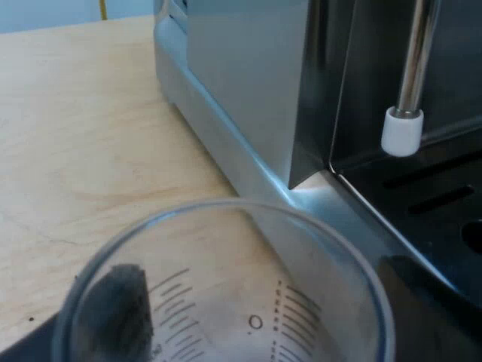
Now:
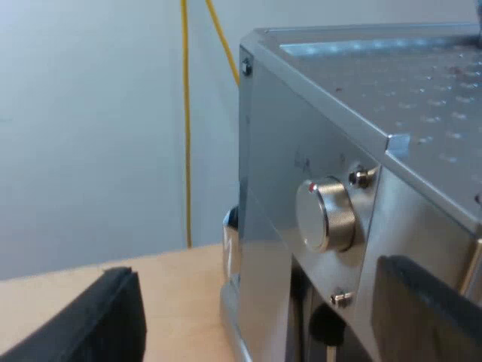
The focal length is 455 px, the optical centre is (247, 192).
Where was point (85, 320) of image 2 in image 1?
on the gripper
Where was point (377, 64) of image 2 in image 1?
out of view
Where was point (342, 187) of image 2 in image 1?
out of view
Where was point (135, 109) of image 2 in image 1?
out of view
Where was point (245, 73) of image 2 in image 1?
out of view
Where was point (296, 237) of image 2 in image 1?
out of view
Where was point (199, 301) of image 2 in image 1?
[125, 75]
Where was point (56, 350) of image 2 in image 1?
on the gripper
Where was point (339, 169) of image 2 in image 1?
out of view
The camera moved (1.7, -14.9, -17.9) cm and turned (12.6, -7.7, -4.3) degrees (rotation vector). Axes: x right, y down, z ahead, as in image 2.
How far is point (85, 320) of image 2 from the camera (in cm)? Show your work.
Match in image 1: it moves with the camera, so can't triangulate
Depth ≈ 8.8 cm
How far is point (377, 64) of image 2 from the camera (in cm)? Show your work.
Match in image 1: out of view, so can't triangulate
Depth ≈ 28.9 cm
